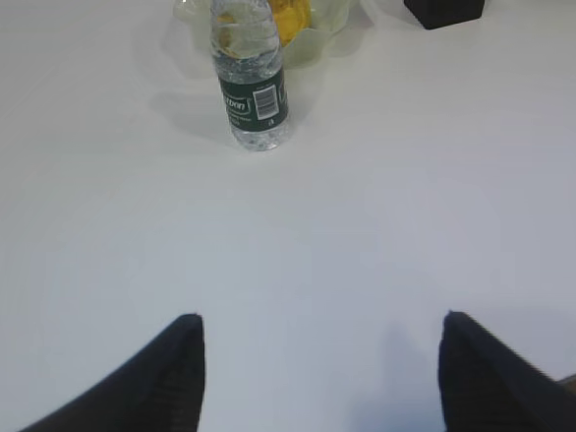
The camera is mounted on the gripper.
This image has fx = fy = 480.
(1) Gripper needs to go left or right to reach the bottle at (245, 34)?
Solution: Left.
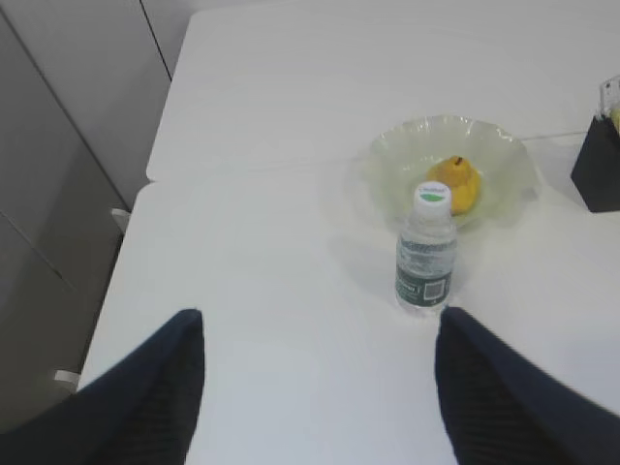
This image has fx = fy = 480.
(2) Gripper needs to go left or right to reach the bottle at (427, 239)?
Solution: Right.
